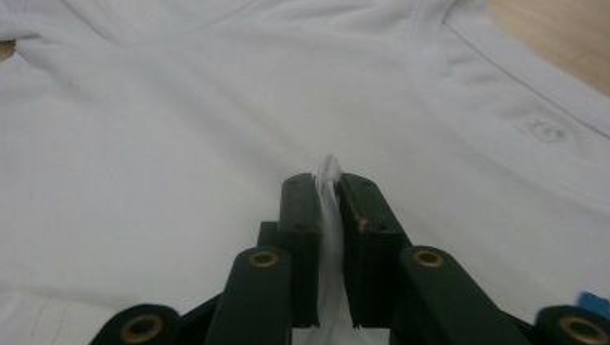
1. How far back from the lens is the spot at pixel (594, 25)?
A. 8 inches
B. 4 inches
C. 5 inches
D. 11 inches
A
2. please estimate depth for the spot at pixel (194, 83)
A. 12 inches
B. 3 inches
C. 6 inches
C
3. distance from camera to the spot at pixel (93, 68)?
A. 6 inches
B. 4 inches
A
4. How far off is the spot at pixel (267, 157) from whoever took this picture?
A. 6 inches
B. 3 inches
A
5. Can you measure the spot at pixel (356, 26) to the spot at pixel (93, 68)?
A. 5 inches
B. 3 inches
A
